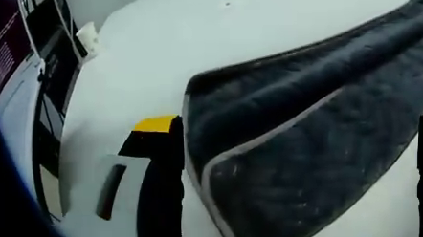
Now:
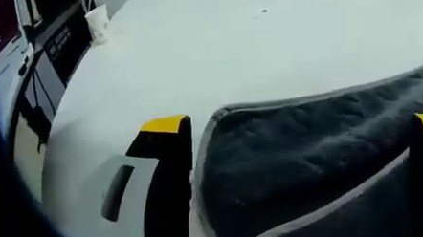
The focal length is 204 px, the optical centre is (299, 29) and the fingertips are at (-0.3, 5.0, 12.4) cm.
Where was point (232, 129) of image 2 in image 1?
[202, 92]
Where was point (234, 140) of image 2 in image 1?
[205, 98]
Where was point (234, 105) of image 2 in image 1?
[202, 73]
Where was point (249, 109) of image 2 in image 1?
[214, 74]
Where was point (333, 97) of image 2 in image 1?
[283, 57]
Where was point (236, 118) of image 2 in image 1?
[205, 83]
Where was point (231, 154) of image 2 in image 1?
[203, 108]
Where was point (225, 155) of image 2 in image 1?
[199, 109]
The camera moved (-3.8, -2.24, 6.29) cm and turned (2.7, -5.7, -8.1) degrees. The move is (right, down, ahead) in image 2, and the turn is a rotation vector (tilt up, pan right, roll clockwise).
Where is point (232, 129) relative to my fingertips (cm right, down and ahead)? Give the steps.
In image 1: (202, 92)
Lens distortion: too large to triangulate
Depth by eye ≈ 16.3 cm
Right of the camera ≈ -6.2 cm
Down from the camera ≈ 9.1 cm
From the fingertips = (right, down, depth) − fingertips = (-6.2, 9.1, 16.3) − (-0.3, 5.0, 12.4) = (-5.9, 4.1, 3.9) cm
Between the fingers? no
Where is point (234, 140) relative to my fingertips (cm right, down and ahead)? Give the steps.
In image 1: (205, 98)
Lens distortion: too large to triangulate
Depth by eye ≈ 15.3 cm
Right of the camera ≈ -5.7 cm
Down from the camera ≈ 9.7 cm
From the fingertips = (right, down, depth) − fingertips = (-5.7, 9.7, 15.3) − (-0.3, 5.0, 12.4) = (-5.4, 4.7, 2.9) cm
Between the fingers? no
